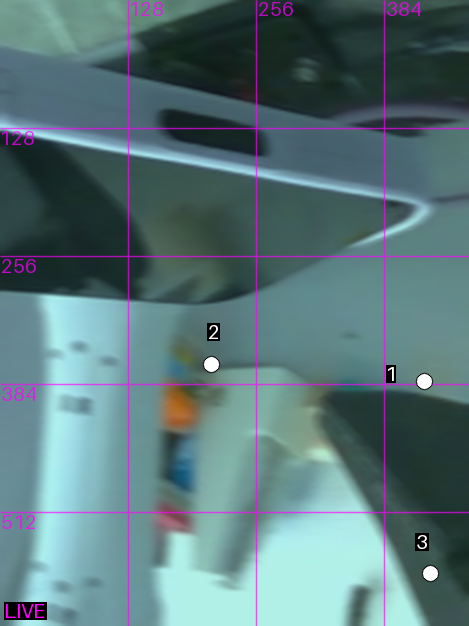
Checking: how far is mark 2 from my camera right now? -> 956 mm
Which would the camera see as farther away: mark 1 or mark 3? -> mark 1
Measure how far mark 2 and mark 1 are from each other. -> 230 mm
